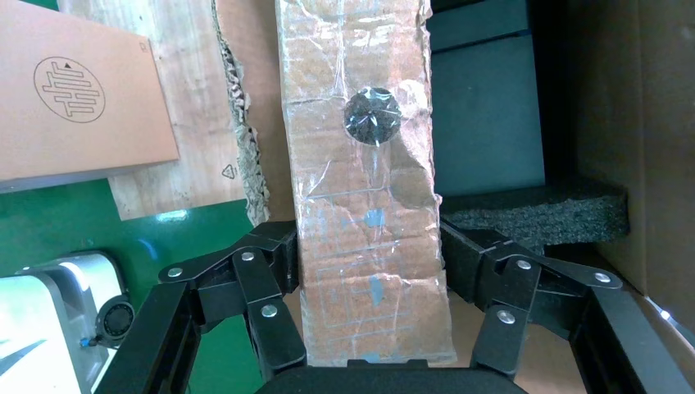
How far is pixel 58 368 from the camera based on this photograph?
146.3 cm

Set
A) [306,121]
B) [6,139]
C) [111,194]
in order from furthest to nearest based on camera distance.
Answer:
[111,194]
[6,139]
[306,121]

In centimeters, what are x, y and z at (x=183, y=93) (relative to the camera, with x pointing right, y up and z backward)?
(-51.7, 33.8, -111.0)

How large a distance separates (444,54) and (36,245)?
2.155 m

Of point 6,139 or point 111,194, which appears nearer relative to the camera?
point 6,139

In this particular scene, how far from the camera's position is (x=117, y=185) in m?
1.338

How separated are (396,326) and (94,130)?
1065 millimetres

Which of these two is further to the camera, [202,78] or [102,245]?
[102,245]

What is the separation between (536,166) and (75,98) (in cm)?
103.1

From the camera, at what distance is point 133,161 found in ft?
3.355

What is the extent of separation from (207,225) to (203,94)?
493mm

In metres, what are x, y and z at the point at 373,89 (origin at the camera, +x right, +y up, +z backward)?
(0.009, 0.040, -0.126)

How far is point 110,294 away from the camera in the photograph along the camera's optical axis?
1.607 metres

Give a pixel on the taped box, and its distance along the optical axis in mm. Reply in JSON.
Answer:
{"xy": [365, 164], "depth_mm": 128}

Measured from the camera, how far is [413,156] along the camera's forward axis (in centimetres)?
12.7

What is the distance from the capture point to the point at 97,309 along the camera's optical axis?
1.551 m

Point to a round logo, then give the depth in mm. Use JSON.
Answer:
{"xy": [82, 90], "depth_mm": 892}

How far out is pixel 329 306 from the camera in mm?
130

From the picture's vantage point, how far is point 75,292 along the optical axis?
4.833 ft
